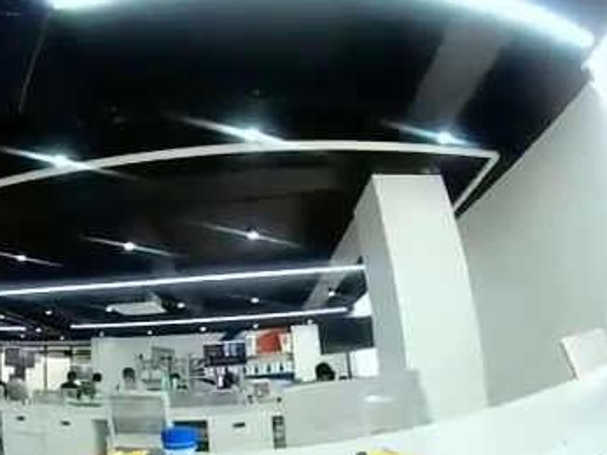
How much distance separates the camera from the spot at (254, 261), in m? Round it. Maybe 4.99 m.
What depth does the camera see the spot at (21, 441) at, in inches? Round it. The depth is 64 in.
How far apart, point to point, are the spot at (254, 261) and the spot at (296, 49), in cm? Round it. They're about 325 cm apart.
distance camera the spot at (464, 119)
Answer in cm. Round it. About 288 cm from the camera.
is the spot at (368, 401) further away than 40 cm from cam Yes
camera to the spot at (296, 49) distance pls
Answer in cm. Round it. About 226 cm.
